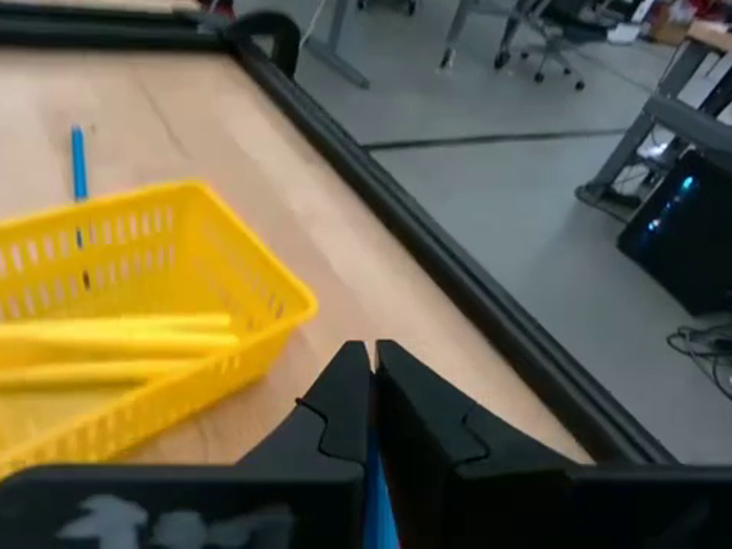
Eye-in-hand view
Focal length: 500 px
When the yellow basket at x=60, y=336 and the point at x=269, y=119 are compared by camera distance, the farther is the point at x=269, y=119.
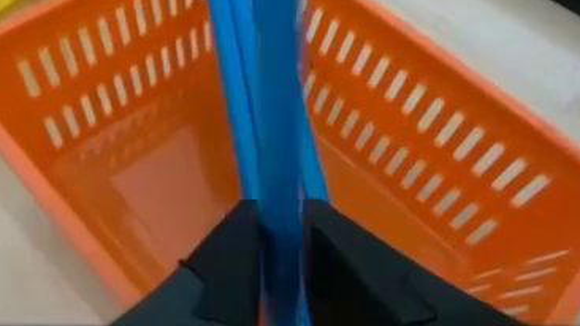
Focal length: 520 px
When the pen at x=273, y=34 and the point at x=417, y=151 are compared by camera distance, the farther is the point at x=417, y=151.
